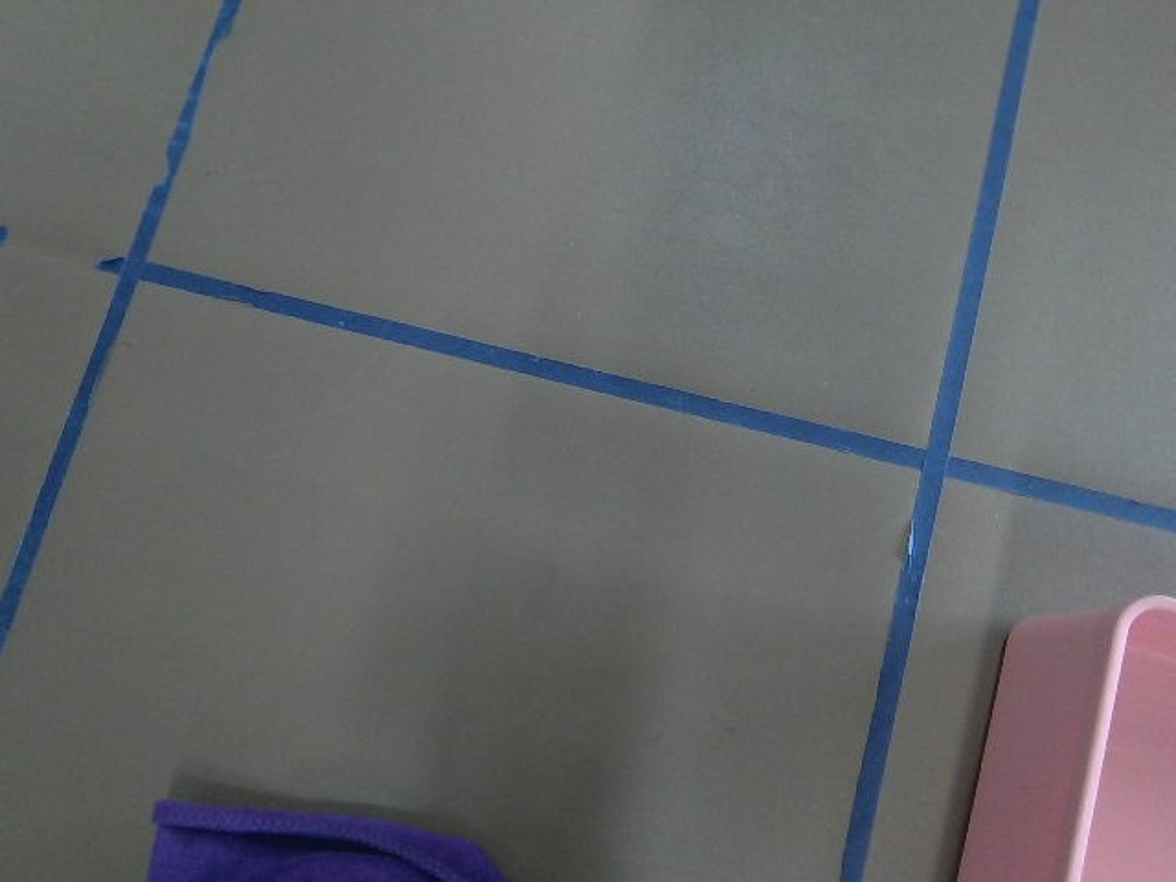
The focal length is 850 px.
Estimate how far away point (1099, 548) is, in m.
0.378
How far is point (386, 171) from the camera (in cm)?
42.5
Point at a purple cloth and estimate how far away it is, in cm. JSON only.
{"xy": [206, 844], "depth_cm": 36.3}
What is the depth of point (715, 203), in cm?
41.3
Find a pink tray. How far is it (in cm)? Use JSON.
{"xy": [1075, 794], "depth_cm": 27.6}
